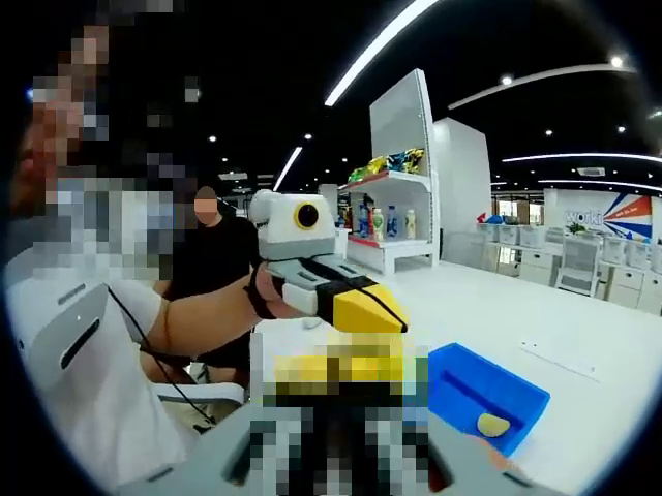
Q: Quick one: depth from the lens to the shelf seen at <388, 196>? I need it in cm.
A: 146.4 cm.
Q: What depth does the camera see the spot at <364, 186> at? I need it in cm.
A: 138.7 cm.
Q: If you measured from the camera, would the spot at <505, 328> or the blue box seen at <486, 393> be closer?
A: The blue box seen at <486, 393>.
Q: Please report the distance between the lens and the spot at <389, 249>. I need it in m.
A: 1.089 m.
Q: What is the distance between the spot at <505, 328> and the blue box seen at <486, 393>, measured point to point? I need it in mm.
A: 310 mm.
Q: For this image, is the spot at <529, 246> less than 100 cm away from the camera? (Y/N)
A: N.
